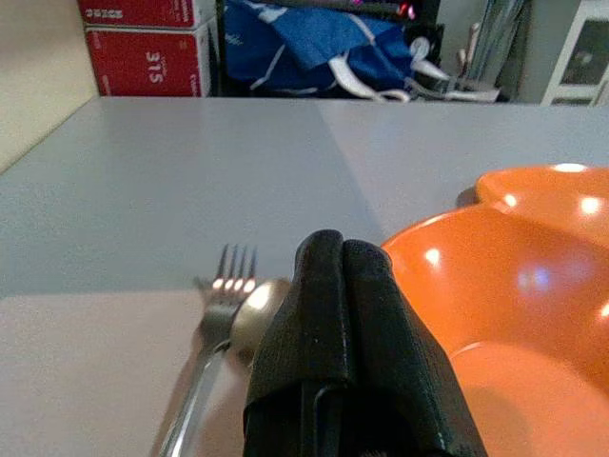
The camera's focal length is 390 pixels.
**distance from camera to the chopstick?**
No chopstick in view, so I can't say.

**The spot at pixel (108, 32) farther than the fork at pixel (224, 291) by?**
12.4 inches.

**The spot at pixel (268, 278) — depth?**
That's 9.9 inches.

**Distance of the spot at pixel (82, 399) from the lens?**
About 7.0 inches.

